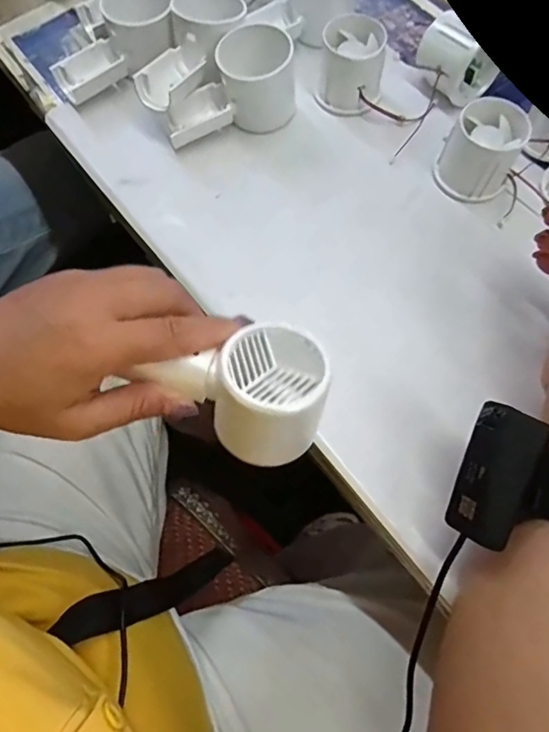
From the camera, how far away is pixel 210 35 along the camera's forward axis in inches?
15.03

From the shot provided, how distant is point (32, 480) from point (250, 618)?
244 millimetres

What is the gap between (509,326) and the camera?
0.35 metres

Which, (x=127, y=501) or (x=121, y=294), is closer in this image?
(x=121, y=294)

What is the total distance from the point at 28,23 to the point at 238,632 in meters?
0.59

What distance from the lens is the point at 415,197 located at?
15.42 inches

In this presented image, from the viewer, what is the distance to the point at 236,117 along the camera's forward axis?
1.321 ft

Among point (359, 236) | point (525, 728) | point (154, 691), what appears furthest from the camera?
point (359, 236)

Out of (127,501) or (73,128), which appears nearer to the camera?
(73,128)

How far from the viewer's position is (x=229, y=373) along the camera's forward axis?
0.24 meters

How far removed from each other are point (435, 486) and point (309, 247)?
197 millimetres

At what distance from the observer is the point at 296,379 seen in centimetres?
24.1

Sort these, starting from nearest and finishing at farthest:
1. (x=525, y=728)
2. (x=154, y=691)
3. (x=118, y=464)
(x=525, y=728), (x=154, y=691), (x=118, y=464)

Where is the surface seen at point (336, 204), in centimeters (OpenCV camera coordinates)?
(4.9, -12.8, 38.8)

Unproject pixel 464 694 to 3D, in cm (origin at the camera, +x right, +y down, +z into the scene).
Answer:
(9.2, 15.9, 23.8)

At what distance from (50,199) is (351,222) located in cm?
42.7

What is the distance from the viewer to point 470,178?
1.221ft

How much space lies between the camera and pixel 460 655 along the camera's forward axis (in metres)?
0.25

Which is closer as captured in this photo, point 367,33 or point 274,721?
point 274,721

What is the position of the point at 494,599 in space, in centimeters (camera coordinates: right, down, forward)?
(11.1, 11.8, 24.6)

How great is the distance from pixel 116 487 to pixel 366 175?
1.242 ft

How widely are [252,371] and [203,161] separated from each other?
0.776ft

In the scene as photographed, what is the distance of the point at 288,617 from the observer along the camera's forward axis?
41.7 centimetres
